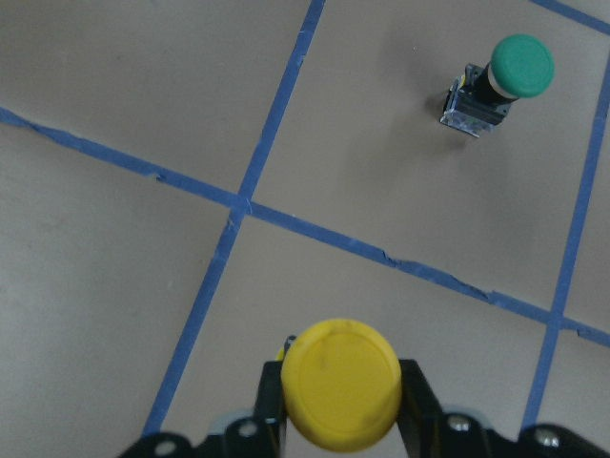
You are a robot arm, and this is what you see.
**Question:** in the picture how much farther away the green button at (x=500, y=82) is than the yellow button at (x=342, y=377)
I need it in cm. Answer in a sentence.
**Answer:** The gap is 11.7 cm.

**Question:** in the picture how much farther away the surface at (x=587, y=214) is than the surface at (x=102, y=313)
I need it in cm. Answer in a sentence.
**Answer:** The gap is 4.4 cm.

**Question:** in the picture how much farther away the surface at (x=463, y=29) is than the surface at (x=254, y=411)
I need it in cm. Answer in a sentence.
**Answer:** The gap is 21.0 cm.

